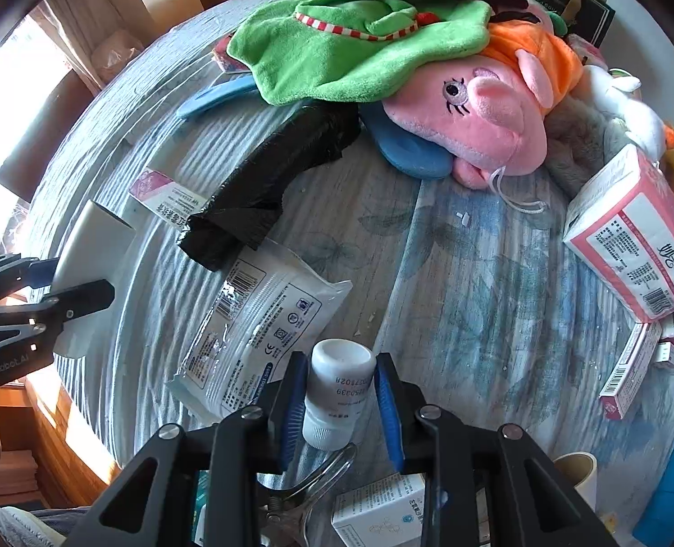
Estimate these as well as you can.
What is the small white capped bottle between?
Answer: It is between the two blue-padded jaws of the black gripper.
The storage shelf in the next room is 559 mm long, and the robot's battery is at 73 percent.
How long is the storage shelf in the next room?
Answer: The storage shelf is 559 mm long.
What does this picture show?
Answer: A black gripper with blue pads is positioned around a small white bottle on a cluttered, cloth-covered surface with boxes, packages and plush toys.
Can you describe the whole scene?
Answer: A surface covered with a wrinkled grey-blue cloth in a faded leaf pattern holds a white bottle, a clear-and-white printed package, a black wrapped object and several small boxes. Plush toys, including a pink one in orange clothing, are piled at the top. A black gripper reaches in from the bottom, and another dark gripper holds a white cylindrical object at the left.
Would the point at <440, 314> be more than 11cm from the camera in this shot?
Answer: Yep.
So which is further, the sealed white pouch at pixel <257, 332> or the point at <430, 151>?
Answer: The point at <430, 151>.
